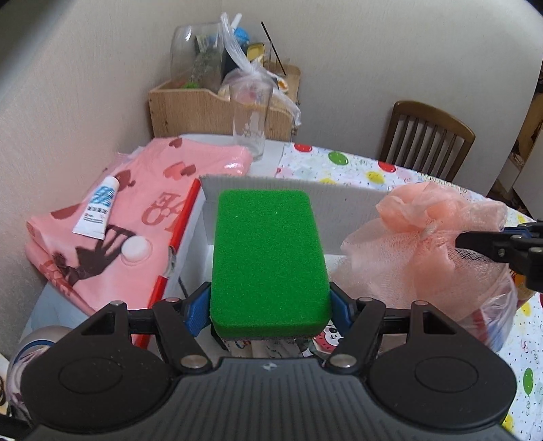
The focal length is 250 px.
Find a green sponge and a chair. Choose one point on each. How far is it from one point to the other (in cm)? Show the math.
Green sponge: at (267, 261), depth ≈ 14.6 cm
Chair: at (427, 139), depth ≈ 103.2 cm
Difference across the image ≈ 90.8 cm
Depth difference = 103.2 - 14.6 = 88.6 cm
Total distance = √(difference across the image² + depth difference²) = √(90.8² + 88.6²) = 126.9 cm
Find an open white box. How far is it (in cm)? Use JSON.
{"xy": [343, 200], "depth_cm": 27.5}
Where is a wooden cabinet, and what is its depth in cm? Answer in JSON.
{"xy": [203, 104], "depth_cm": 50.7}
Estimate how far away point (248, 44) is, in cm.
65.4
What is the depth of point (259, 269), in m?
0.142
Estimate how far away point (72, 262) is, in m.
0.250
